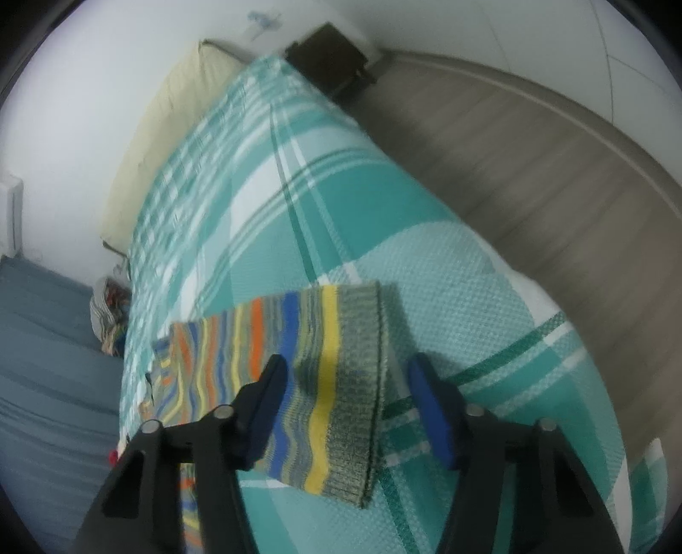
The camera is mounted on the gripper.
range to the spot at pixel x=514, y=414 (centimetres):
7.0
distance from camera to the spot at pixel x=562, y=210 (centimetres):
44.6
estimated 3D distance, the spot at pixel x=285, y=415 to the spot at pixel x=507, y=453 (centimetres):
10.4
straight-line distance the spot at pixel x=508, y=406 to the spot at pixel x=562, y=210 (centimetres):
63.8
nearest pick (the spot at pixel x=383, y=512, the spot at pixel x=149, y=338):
spot at pixel x=383, y=512
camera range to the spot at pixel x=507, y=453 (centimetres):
5.6
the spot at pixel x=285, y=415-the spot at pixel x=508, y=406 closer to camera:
spot at pixel x=508, y=406
